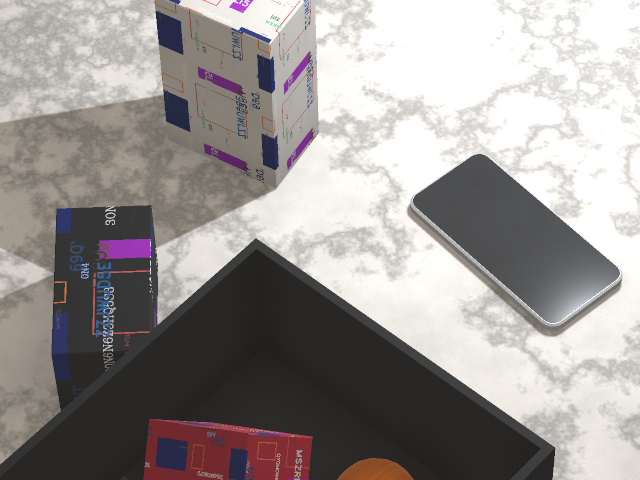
Given 2.7 metres, is the box @ [100, 291] nearer the camera than that? -> yes
Given 4.4 metres, is pixel [50, 479] nearer the camera than that? -> yes
Given 5 metres, is the phone @ [516, 241] nearer the camera than that? -> yes
Given 0.7 metres, is pixel [534, 461] nearer the camera than that? -> no
Given 3 metres, is pixel [317, 99] nearer the camera than that? -> yes
Given 1 metre, is pixel [247, 252] nearer the camera than that? -> no
Any idea how far the box @ [100, 291] is from the phone @ [516, 241] (meters)? Round it. Answer in a sentence. -> I get 0.3 metres.
